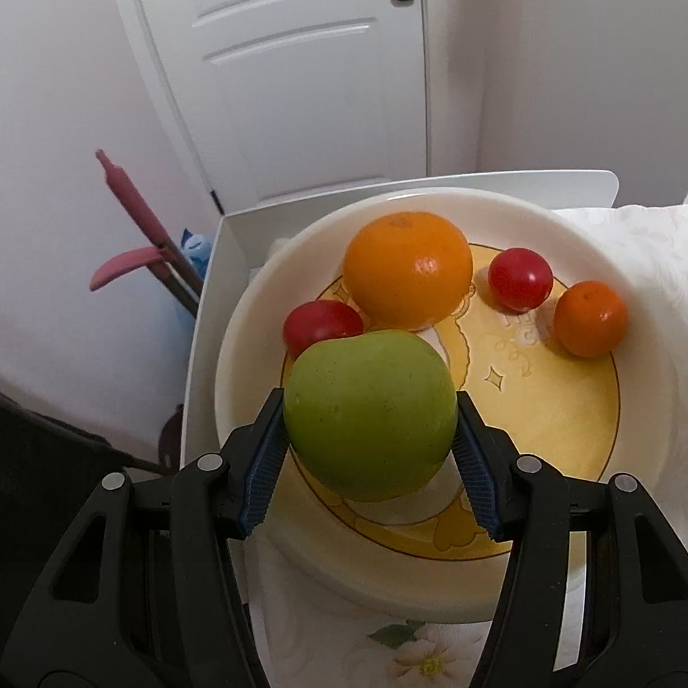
Cutting away the image from the top down, is the small orange fruit near (408, 262) gone before the green apple near (368, 404)?
Answer:
yes
If objects were handed over in order from the top of the image to the bottom, which of the green apple near (368, 404) or the small orange fruit near (408, 262) would be handed over last?
Answer:
the green apple
